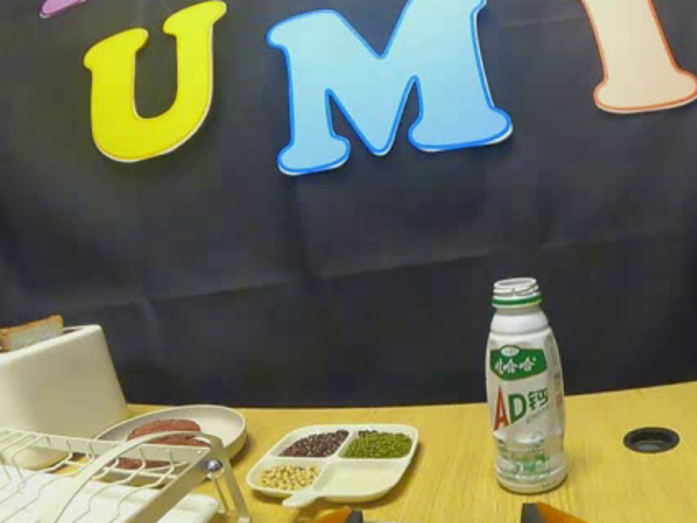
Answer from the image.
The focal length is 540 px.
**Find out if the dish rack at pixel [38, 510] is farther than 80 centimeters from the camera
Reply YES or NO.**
NO

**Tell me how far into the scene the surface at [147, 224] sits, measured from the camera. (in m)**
Roughly 0.857 meters

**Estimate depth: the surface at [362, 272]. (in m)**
Roughly 0.762 meters

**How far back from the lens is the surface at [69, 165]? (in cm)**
Roughly 89.5 centimeters

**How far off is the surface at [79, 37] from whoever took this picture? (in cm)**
Roughly 90.7 centimeters

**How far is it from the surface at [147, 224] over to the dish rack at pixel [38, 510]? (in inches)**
Roughly 22.0 inches

